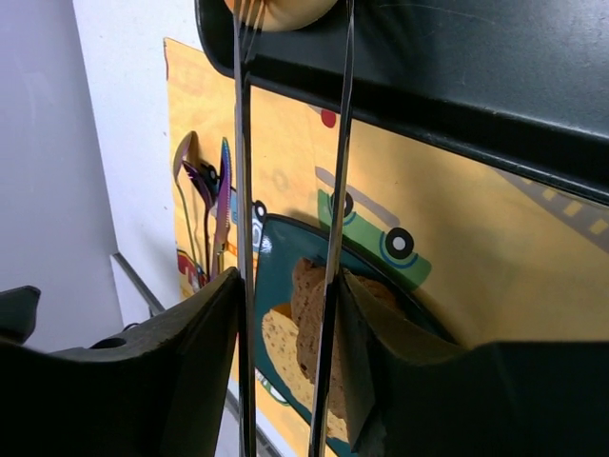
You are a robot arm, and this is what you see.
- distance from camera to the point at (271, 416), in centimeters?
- 42.5 cm
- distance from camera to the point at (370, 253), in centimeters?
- 22.9 cm
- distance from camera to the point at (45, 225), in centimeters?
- 67.5 cm
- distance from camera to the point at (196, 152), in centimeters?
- 36.9 cm
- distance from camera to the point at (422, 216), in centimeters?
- 20.2 cm
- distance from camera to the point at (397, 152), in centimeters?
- 20.2 cm
